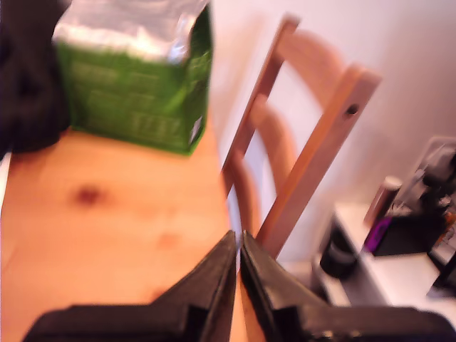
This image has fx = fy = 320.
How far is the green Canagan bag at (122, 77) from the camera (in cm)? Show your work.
Real size ≈ 19.1 cm
Endpoints: (62, 77), (209, 77)
Apparent size = 209 - 62 = 147 px
Distance = focal length × real size / apparent size = 320 × 19.1 / 147 = 41.6 cm
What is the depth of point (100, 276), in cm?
28.1
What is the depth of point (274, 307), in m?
0.075
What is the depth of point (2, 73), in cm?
39.8
